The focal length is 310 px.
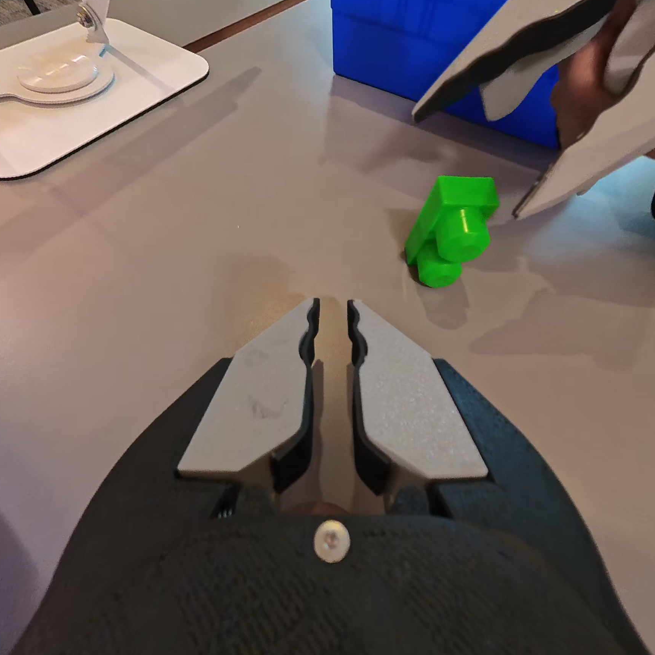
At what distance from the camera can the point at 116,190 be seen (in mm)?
233

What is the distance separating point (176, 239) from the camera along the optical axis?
0.22 metres

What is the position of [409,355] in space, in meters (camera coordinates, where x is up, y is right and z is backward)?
(-0.009, 0.026, -0.095)

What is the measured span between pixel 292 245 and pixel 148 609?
0.661 ft

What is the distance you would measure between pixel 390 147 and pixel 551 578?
30.8 cm

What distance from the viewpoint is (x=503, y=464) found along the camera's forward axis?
0.07 metres

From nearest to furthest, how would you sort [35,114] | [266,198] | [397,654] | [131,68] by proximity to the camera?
[397,654], [266,198], [35,114], [131,68]

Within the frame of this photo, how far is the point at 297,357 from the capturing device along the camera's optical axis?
9.5cm

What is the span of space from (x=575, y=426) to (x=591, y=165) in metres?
0.14

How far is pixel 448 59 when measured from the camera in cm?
26.8

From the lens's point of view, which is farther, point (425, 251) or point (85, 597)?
point (425, 251)

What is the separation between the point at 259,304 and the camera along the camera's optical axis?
0.644 feet

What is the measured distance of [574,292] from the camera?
0.701 ft

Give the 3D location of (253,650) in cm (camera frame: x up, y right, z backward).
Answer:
(-4.2, -0.9, -4.0)

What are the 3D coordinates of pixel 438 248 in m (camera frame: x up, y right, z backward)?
(0.046, 0.064, -0.174)

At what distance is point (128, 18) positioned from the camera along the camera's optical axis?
0.35m

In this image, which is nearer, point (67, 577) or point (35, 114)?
point (67, 577)

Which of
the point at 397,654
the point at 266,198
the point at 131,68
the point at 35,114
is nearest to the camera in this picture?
the point at 397,654

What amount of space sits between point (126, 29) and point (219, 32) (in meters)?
0.10

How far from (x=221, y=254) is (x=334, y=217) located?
88 mm

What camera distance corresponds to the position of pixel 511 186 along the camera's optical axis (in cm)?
26.2

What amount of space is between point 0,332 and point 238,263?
137mm

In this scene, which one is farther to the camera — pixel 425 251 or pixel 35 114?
pixel 35 114
